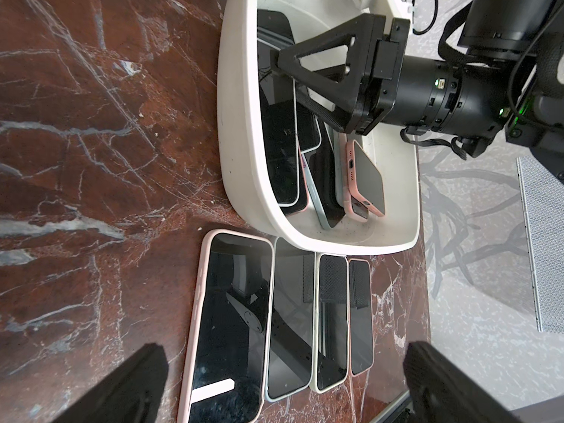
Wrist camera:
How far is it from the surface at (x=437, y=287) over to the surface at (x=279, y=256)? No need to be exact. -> 0.65 metres
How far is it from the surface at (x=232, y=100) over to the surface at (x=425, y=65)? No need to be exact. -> 0.17 metres
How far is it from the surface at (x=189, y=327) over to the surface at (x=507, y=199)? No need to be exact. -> 0.80 metres
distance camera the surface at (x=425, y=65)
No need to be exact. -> 0.21 metres
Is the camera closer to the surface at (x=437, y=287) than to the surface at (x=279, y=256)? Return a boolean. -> false
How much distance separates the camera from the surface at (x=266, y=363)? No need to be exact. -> 0.24 metres
